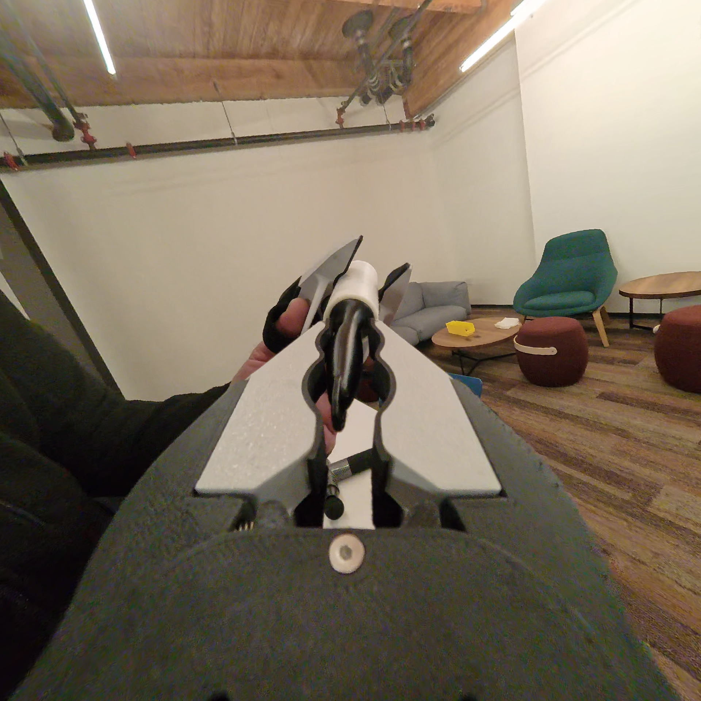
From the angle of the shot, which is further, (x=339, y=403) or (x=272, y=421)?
(x=339, y=403)

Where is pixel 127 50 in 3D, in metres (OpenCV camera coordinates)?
(-1.920, -2.583, 2.530)

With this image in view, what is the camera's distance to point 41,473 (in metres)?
0.268

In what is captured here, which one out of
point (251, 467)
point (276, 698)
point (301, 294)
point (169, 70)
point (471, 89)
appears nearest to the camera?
point (276, 698)

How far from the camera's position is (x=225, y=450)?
0.232 ft

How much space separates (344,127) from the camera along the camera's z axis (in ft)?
11.685

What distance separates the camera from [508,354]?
2.883m

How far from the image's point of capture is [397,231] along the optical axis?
4.266 meters

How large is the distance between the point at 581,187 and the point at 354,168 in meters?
2.529

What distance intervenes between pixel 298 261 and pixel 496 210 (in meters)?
2.652

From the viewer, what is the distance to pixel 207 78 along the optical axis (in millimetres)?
2904

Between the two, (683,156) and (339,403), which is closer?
(339,403)

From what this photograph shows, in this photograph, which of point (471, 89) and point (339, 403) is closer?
point (339, 403)

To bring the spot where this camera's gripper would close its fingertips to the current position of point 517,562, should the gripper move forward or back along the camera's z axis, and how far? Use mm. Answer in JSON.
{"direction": "back", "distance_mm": 104}

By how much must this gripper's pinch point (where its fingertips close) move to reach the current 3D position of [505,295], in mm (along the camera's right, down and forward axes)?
(2231, -774, 4071)

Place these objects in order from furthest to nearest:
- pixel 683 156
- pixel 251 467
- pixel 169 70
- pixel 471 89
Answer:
pixel 471 89, pixel 169 70, pixel 683 156, pixel 251 467

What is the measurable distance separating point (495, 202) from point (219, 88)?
338.6cm

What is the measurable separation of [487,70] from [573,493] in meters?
4.314

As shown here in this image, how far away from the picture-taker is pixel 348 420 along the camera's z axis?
118.6 cm

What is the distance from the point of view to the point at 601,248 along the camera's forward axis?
275.2 cm

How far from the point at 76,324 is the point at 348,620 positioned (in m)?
3.410

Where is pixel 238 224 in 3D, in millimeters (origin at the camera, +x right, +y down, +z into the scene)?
(-1246, -1405, 3276)

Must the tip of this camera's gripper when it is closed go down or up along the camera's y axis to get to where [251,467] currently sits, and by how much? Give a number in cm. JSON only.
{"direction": "down", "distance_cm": 4.2}

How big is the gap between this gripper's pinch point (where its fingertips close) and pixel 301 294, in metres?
0.076

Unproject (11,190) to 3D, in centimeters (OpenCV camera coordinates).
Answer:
(-281.9, -133.1, 244.5)

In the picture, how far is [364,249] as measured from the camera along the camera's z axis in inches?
154.65

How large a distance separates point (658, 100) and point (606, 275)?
1297mm
